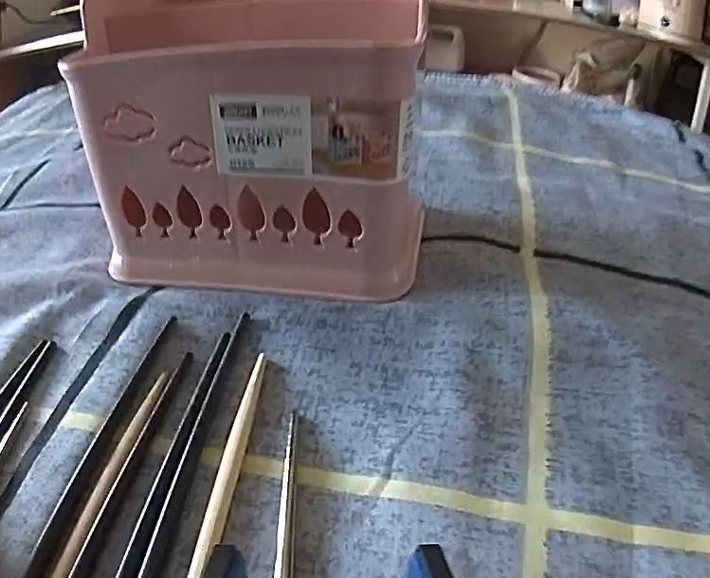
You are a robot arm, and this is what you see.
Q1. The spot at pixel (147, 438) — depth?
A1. ~0.183 metres

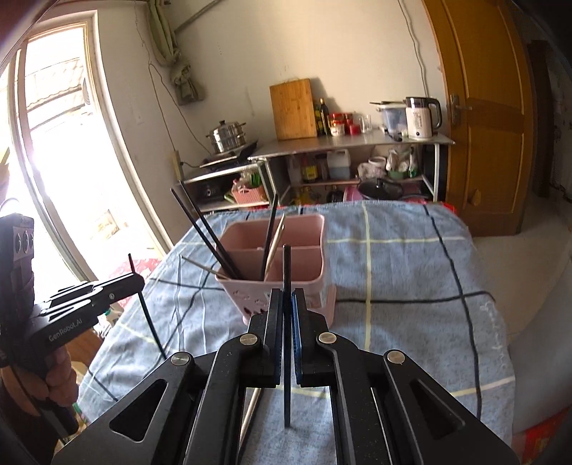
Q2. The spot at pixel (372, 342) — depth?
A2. ~0.258 metres

